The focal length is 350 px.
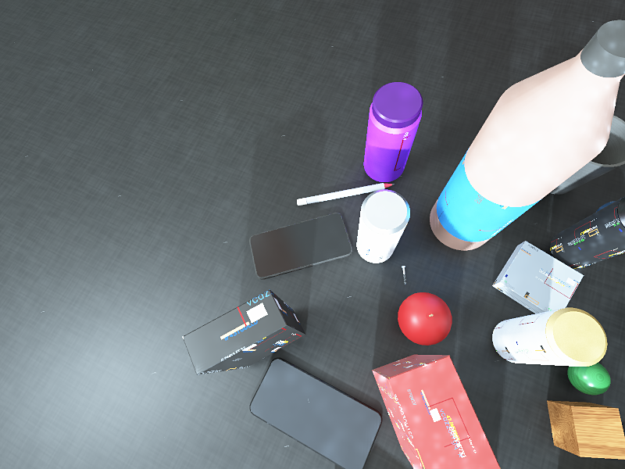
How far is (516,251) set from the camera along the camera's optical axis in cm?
47.5

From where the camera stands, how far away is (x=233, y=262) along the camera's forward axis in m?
0.514

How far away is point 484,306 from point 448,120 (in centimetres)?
29.5

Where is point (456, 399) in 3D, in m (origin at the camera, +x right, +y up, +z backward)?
(0.119, -0.136, -0.289)

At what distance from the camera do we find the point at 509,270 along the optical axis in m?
0.454

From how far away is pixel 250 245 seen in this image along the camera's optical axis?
51.3cm

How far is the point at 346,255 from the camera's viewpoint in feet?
1.629

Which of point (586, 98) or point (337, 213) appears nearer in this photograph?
point (586, 98)

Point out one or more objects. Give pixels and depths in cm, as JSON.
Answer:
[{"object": "ball", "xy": [590, 378], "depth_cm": 39.6}, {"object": "phone", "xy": [300, 245], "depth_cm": 50.5}, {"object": "can", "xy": [381, 224], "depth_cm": 37.3}, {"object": "box", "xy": [537, 280], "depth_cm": 44.7}]

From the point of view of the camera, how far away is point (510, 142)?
0.280m

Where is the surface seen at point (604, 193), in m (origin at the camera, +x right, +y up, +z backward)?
(0.419, 0.059, -0.502)

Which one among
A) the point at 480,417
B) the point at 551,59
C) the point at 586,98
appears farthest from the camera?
the point at 551,59

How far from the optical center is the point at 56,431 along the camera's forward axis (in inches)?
18.09

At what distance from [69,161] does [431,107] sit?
61.6 centimetres

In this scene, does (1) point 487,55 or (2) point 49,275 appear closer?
(2) point 49,275

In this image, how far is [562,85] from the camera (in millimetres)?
242

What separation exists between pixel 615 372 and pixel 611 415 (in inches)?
3.10

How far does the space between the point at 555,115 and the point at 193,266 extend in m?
0.460
